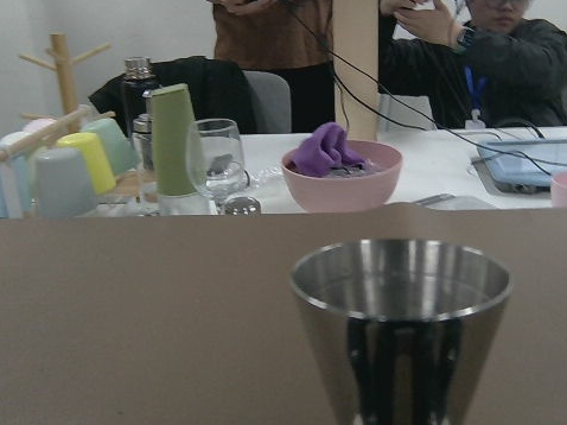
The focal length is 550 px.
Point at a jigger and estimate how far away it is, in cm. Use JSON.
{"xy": [427, 332], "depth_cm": 19.0}
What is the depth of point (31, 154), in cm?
78.2
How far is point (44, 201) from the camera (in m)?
0.728
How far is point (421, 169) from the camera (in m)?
1.098
